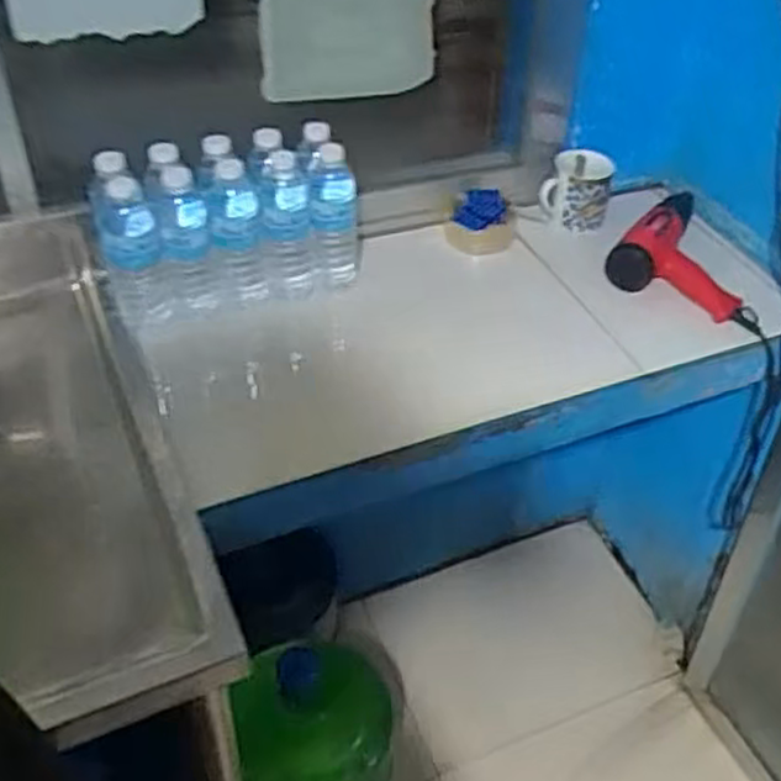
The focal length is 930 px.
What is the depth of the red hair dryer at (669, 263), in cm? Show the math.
Endpoints: (683, 191), (761, 336)
True span: about 24.8 cm
Span in the image = sqrt((761 - 683)^2 + (336 - 191)^2) = 165 px
Depth = focal length * true span / span in the image = 930 * 24.8 / 165 = 139.8 cm
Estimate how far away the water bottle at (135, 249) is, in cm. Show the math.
Endpoints: (114, 174), (149, 324)
True span: about 19.1 cm
Span in the image = sqrt((149 - 114)^2 + (324 - 174)^2) = 154 px
Depth = focal length * true span / span in the image = 930 * 19.1 / 154 = 115.3 cm
